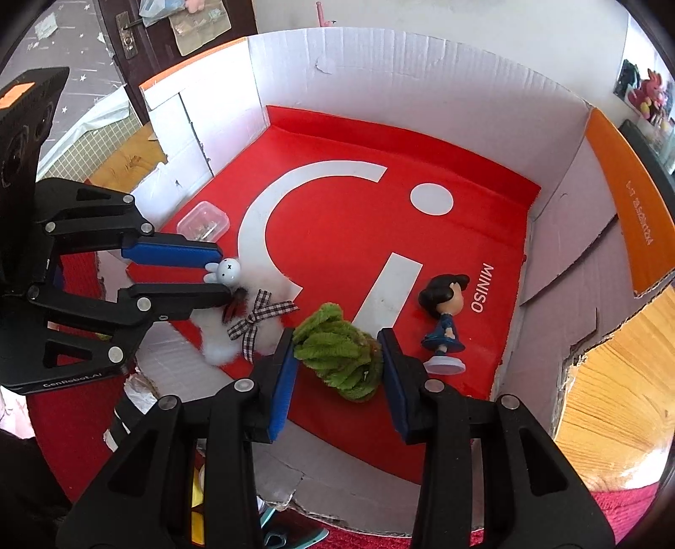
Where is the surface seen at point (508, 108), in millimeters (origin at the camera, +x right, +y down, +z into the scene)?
(112, -103, 116)

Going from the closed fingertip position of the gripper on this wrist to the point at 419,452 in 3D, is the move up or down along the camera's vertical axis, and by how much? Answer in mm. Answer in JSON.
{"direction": "down", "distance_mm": 48}

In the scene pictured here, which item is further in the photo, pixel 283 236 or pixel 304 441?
pixel 283 236

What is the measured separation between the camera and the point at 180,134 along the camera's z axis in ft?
0.53

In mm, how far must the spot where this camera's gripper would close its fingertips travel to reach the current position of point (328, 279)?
37

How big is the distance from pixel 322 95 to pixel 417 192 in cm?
11.6

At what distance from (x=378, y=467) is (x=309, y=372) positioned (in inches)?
2.29

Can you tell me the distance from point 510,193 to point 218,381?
23.0cm

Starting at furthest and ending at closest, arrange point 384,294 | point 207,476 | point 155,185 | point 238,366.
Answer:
point 155,185, point 384,294, point 238,366, point 207,476

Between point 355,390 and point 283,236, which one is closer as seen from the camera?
point 355,390

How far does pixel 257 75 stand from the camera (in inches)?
7.43

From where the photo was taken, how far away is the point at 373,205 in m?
0.18

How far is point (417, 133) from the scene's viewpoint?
17.3 centimetres

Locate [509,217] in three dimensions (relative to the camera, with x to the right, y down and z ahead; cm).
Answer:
(12.9, -3.8, 15.9)

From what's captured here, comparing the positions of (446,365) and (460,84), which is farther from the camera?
(460,84)

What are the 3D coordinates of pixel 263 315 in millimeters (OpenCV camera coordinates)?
(-36, 23, 124)

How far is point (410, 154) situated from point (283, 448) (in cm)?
21.2

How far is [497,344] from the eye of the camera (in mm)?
120

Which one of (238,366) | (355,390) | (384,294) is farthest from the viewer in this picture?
(384,294)

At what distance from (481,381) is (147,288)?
0.17 m

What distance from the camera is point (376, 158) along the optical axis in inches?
7.87

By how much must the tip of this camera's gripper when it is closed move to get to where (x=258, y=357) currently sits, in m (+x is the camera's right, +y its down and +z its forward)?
(-0.039, 0.007, -0.009)

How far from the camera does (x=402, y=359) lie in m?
0.09

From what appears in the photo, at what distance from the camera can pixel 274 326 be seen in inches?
4.88

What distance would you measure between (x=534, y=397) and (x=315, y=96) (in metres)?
0.26

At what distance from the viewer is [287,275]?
0.502 feet

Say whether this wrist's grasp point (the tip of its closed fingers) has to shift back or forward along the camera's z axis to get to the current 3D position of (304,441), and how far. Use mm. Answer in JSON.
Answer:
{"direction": "back", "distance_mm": 32}
